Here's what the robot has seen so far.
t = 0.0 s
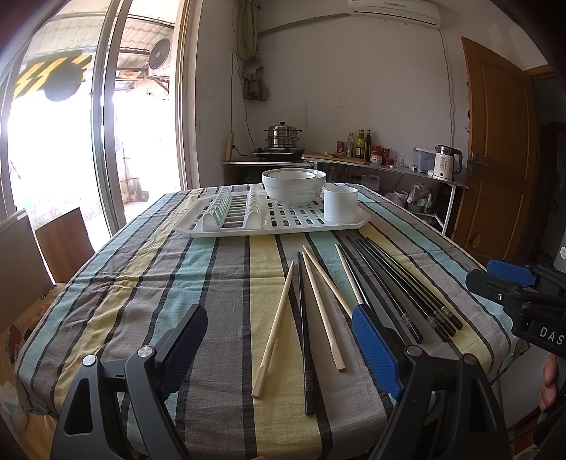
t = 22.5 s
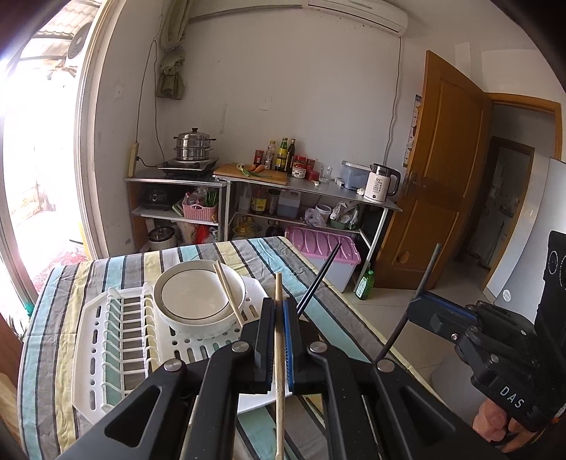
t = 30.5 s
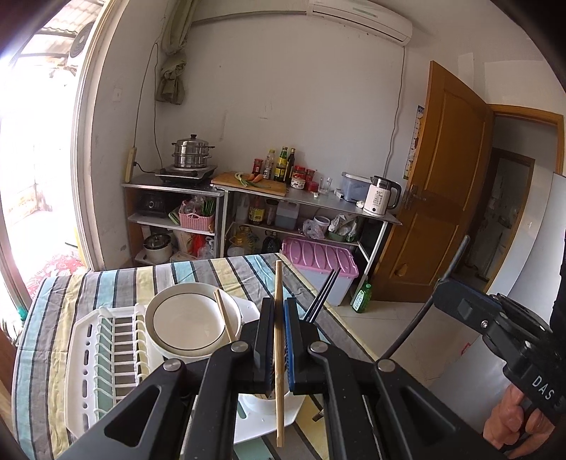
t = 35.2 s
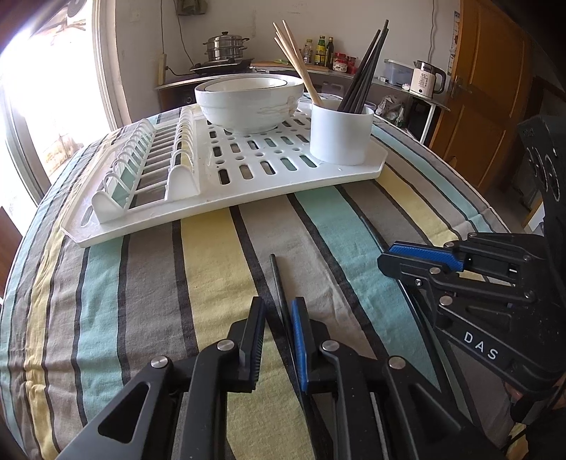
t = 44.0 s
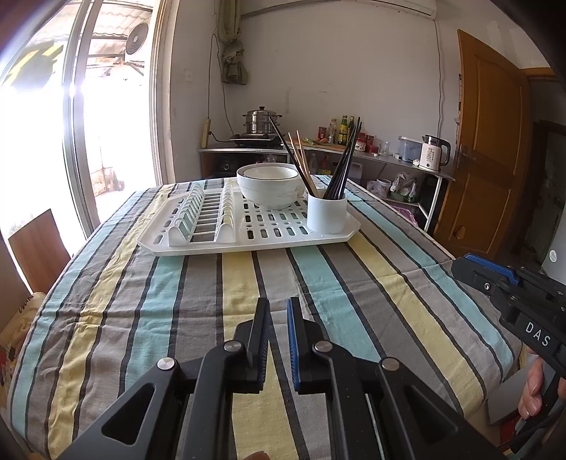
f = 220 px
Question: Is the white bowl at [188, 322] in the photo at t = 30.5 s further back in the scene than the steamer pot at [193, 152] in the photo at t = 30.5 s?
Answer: no

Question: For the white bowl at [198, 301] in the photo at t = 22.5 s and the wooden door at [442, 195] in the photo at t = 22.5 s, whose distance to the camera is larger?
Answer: wooden door

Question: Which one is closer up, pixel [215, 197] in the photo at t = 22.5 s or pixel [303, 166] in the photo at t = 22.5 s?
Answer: pixel [215, 197] in the photo at t = 22.5 s

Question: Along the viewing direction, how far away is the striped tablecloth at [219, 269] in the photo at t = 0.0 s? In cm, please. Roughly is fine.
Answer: 29

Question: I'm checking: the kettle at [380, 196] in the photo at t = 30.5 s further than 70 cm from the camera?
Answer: yes

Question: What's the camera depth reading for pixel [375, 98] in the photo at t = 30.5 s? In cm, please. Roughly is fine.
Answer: 127

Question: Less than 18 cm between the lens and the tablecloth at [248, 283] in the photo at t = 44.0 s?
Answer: no

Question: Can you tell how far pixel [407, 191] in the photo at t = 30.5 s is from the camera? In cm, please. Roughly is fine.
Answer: 126

